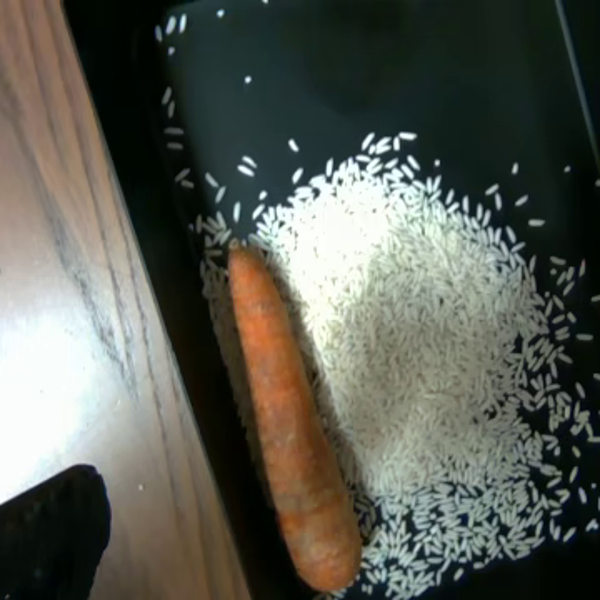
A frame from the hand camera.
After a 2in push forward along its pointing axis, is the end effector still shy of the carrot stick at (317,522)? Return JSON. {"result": true}
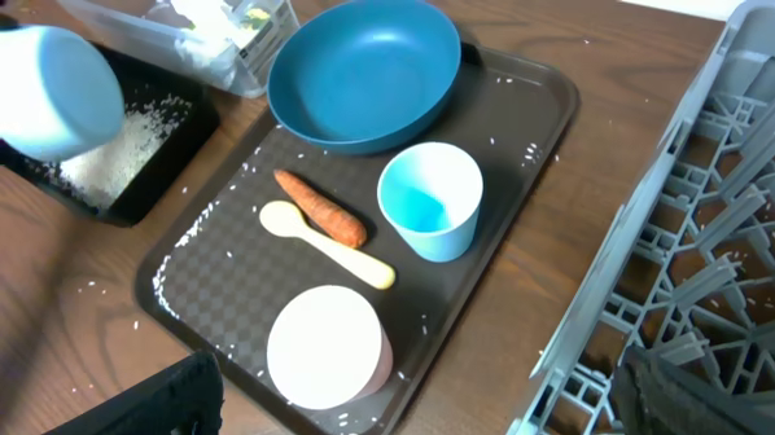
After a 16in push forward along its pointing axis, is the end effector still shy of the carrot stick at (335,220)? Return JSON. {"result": false}
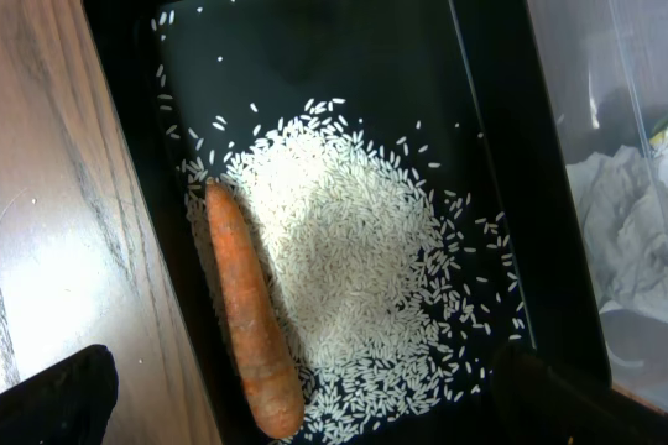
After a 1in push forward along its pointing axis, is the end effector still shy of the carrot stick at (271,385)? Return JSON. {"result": true}
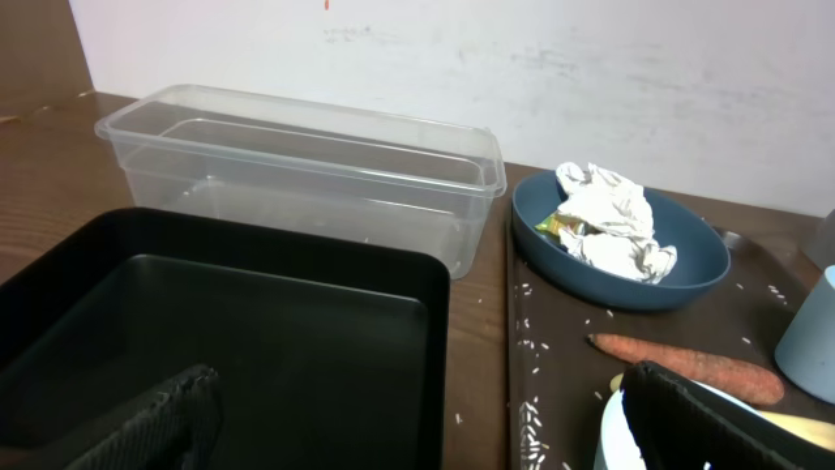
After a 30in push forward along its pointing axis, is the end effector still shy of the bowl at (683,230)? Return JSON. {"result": false}
